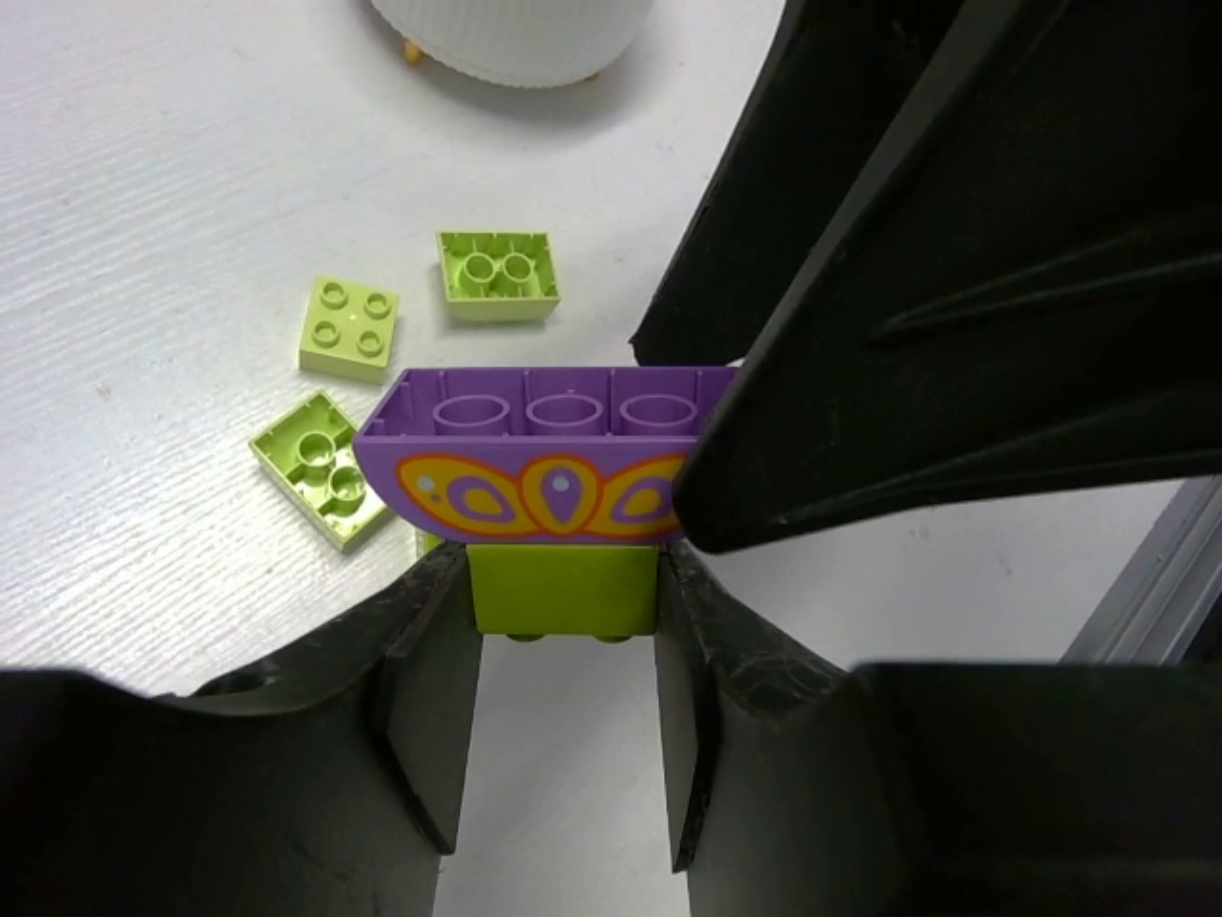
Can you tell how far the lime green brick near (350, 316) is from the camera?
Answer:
about 28.1 centimeters
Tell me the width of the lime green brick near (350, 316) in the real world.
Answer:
about 3.1 centimeters
